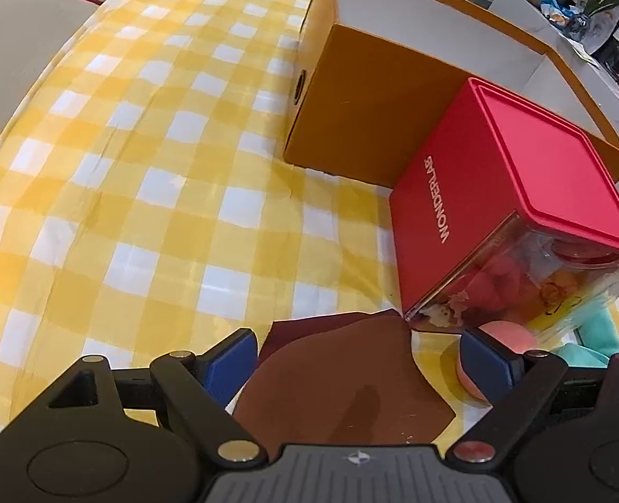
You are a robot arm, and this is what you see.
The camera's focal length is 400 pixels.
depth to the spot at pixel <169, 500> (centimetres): 5.0
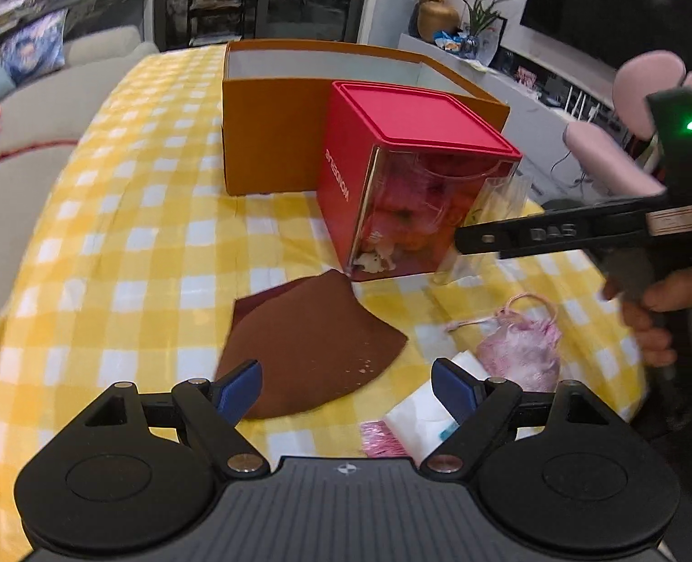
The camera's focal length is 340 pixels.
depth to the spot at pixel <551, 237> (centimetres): 15.5
